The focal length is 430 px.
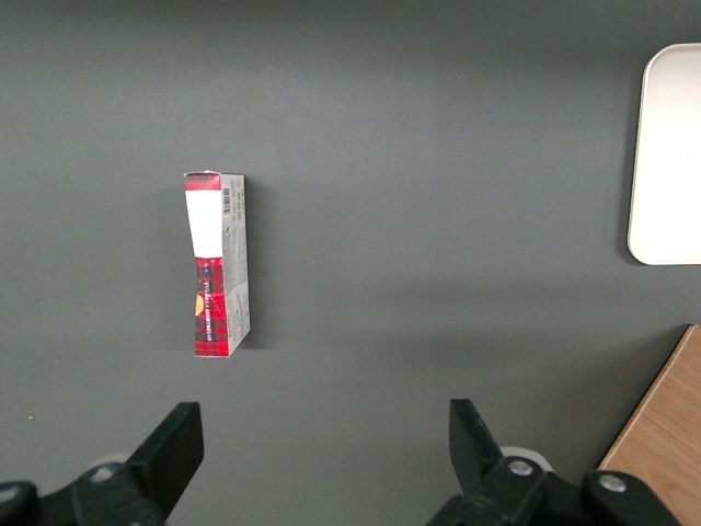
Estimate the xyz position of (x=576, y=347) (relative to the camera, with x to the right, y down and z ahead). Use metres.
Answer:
(0.303, 0.107, 0.574)

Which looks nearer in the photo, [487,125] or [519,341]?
[487,125]

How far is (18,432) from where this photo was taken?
0.594m

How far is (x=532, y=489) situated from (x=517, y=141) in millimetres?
505

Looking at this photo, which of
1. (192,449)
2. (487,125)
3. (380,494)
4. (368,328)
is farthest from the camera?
(380,494)

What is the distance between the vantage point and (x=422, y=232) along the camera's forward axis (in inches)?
21.44

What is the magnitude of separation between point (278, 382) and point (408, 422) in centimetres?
18.9

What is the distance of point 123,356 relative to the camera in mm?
573

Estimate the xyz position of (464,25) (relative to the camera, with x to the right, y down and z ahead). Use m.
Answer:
(0.131, -0.286, 0.497)

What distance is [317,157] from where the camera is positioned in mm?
526

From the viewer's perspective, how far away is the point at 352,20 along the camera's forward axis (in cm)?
49.7

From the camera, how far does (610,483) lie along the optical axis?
0.299ft

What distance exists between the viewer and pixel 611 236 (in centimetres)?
54.5

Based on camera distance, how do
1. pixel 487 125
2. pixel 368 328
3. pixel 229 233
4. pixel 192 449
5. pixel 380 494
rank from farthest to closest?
pixel 380 494 > pixel 368 328 > pixel 487 125 > pixel 229 233 > pixel 192 449

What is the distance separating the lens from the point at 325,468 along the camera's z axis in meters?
0.610

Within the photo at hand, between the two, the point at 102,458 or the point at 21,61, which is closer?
the point at 21,61

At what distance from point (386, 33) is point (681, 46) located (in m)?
0.346

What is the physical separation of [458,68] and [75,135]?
473 mm

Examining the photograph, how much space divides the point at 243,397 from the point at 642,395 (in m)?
0.554

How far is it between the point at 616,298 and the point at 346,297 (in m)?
0.358

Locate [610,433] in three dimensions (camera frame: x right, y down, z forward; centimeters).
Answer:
(36.5, 23.4, 59.9)

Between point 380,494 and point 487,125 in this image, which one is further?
point 380,494

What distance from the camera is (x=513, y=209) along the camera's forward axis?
53.8 cm
